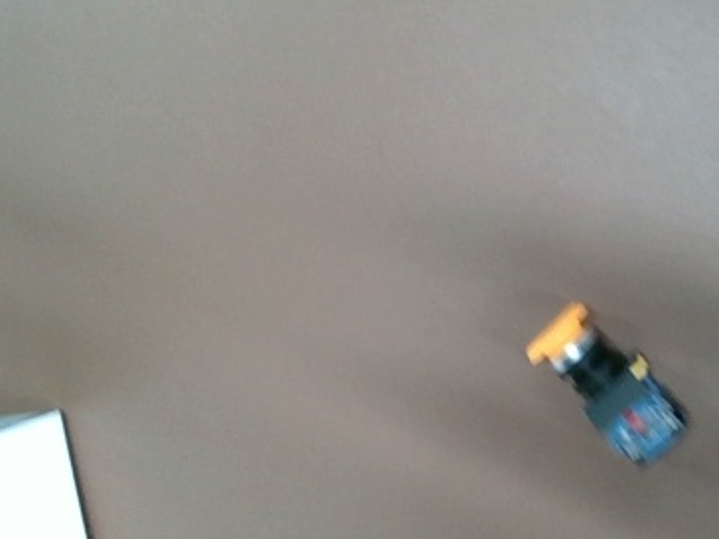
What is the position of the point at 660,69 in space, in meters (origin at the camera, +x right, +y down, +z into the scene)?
(0.145, -0.096, 0.357)

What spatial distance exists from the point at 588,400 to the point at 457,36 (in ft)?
0.653

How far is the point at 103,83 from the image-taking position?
1.647 ft

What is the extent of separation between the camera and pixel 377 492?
453mm

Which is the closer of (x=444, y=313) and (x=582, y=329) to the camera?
(x=582, y=329)

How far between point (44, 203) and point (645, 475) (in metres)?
0.420

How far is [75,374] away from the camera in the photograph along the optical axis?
0.544m

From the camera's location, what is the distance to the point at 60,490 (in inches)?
21.42

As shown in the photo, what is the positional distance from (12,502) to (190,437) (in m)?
0.120

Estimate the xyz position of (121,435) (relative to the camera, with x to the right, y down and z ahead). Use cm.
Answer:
(-16.1, 11.4, 53.3)

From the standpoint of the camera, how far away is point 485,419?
1.368ft

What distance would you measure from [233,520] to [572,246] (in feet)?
0.935

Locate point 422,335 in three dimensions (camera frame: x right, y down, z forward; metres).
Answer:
(0.036, 0.037, 0.427)

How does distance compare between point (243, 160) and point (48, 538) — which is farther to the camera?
point (48, 538)

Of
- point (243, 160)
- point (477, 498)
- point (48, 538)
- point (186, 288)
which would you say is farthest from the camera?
point (48, 538)

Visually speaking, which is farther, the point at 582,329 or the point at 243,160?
the point at 243,160

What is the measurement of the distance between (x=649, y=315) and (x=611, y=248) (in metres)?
0.039

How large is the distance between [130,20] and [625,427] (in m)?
0.376

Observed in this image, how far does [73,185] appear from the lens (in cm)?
52.3

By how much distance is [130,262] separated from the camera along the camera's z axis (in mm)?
510

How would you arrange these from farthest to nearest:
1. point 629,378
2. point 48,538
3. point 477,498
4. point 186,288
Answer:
point 48,538, point 186,288, point 477,498, point 629,378

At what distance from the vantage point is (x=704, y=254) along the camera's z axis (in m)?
0.358

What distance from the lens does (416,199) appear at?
0.419 metres
